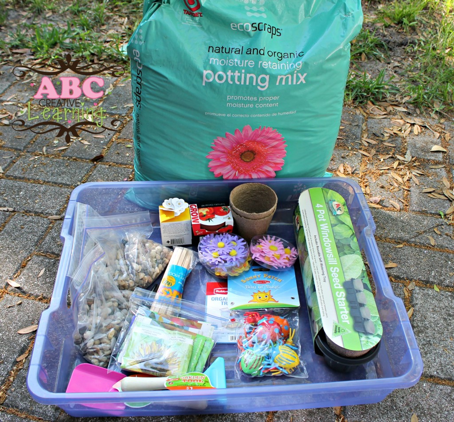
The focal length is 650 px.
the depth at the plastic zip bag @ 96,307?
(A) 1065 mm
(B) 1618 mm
A
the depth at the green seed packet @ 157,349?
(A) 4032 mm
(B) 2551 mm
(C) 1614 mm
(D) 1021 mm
D
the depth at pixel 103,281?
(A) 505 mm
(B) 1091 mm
B
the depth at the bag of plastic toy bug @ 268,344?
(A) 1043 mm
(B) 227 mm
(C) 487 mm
A
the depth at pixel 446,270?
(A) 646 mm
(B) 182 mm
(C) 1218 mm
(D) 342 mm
C
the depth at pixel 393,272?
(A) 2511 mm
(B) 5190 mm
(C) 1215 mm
C
